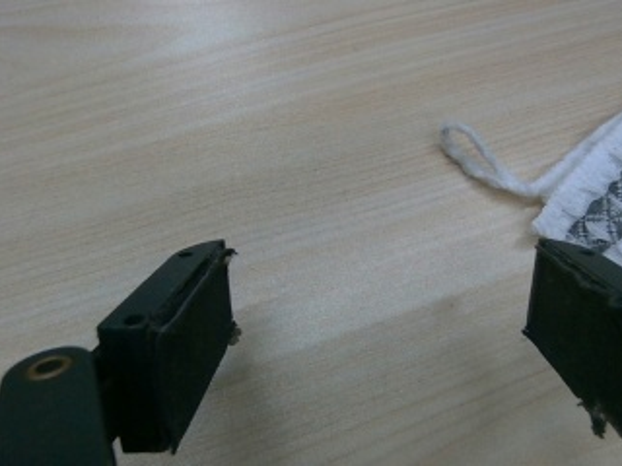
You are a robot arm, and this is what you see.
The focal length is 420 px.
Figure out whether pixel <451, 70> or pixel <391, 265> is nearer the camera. pixel <391, 265>
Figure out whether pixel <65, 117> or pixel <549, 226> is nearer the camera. pixel <549, 226>
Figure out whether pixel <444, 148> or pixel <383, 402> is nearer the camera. pixel <383, 402>
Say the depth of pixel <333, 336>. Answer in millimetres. ~112 mm
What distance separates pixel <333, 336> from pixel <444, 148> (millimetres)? ~71 mm
